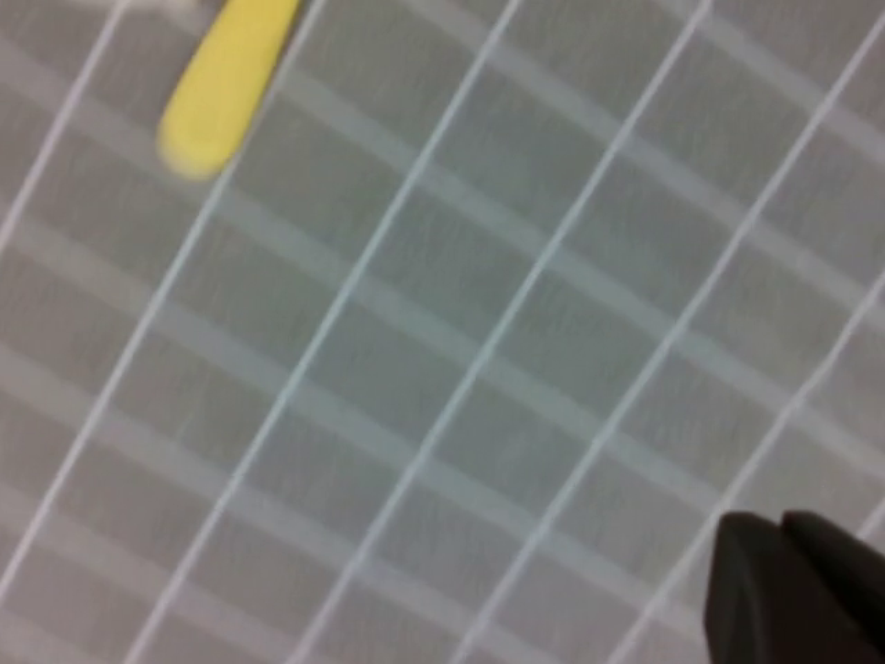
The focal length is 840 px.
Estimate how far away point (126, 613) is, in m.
0.292
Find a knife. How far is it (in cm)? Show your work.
Location: (228, 83)
Edges: (189, 62), (261, 96)
Span in pixels = √((261 - 189)² + (96 - 62)²) = 80 px
Actual span ≈ 2.3 cm
Depth = focal length · actual span / span in pixels = 840 · 2.3 / 80 = 24.1 cm
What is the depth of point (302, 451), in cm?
28.3
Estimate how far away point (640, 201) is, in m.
0.271
